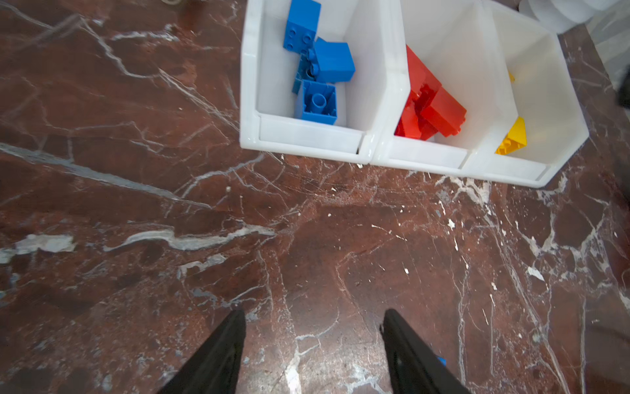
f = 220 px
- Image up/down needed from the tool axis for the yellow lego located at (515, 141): Up.
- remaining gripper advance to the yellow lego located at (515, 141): 213 millimeters.
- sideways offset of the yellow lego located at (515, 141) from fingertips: Right by 257 millimeters.
